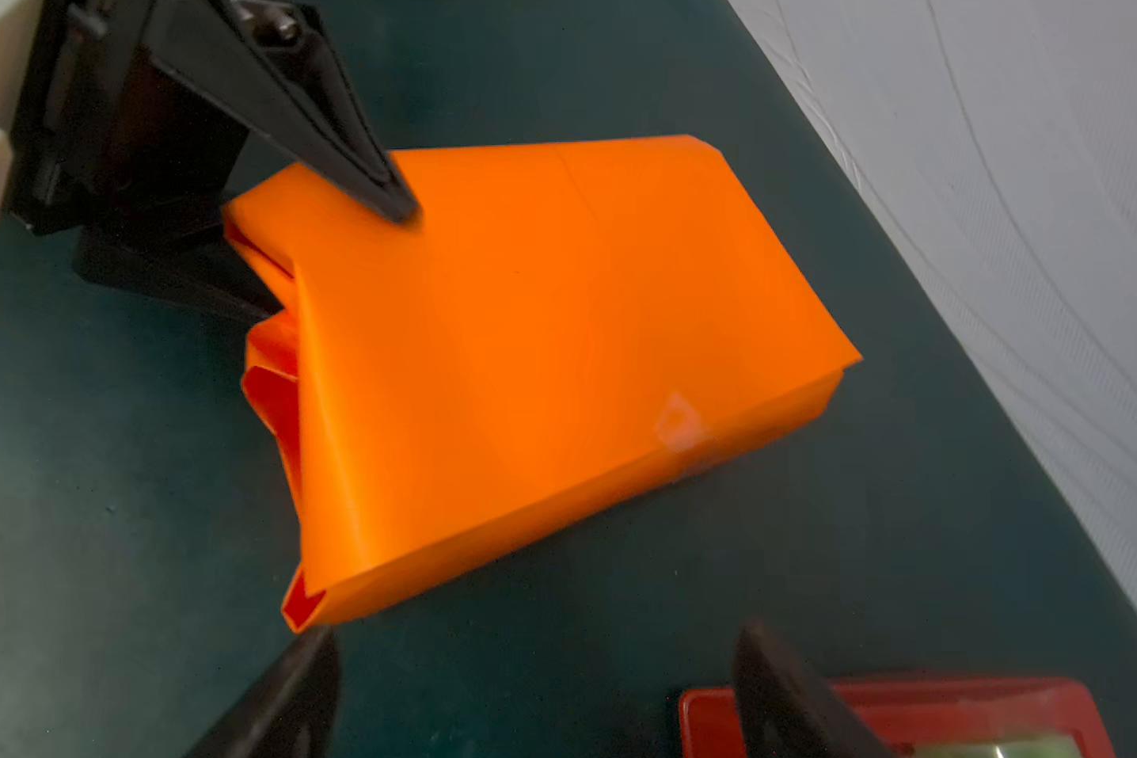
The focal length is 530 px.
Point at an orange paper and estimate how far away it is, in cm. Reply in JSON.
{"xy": [513, 357], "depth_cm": 17.7}
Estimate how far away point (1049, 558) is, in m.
0.350
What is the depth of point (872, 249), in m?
0.434
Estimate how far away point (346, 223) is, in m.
0.178
